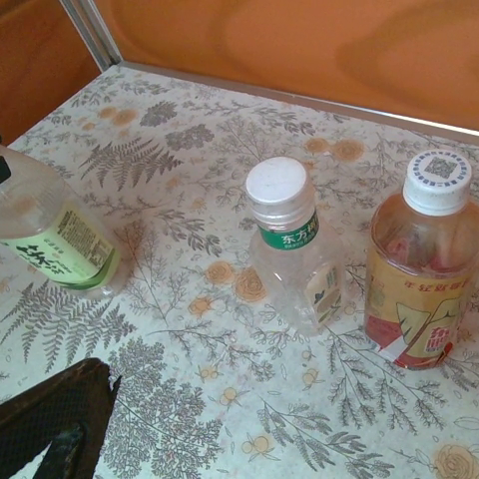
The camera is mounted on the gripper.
Operator: To make the green-banded bottle seen at (296, 254)'s bounding box enclose the amber bottle seen at (426, 274) as well, do you extend it on the right or left side?
Robot: right
Operator: If the gripper slid straight sideways into the printed cap seen at (437, 180), which side of the printed cap seen at (437, 180), as the camera sees it, would not take the hit, left or right?
Robot: right
Operator: If the printed cap seen at (437, 180) is pushed straight away from the plain white cap seen at (275, 182), which way does the printed cap seen at (437, 180) slide in the image, left or right?
Robot: right
Operator: If I pad the canvas so the amber bottle seen at (426, 274) ends up centred, which side needs no padding, right or left?
Robot: left
Operator: If the camera's view of one object were obstructed by the other after lining them up, which would be getting obstructed, the green-banded bottle seen at (296, 254) or the printed cap seen at (437, 180)?
Robot: the green-banded bottle
Operator: With fake shallow focus locked on the nearest part of the scene, which of the green-banded bottle seen at (296, 254) or the printed cap seen at (437, 180) would look softer?
Robot: the green-banded bottle
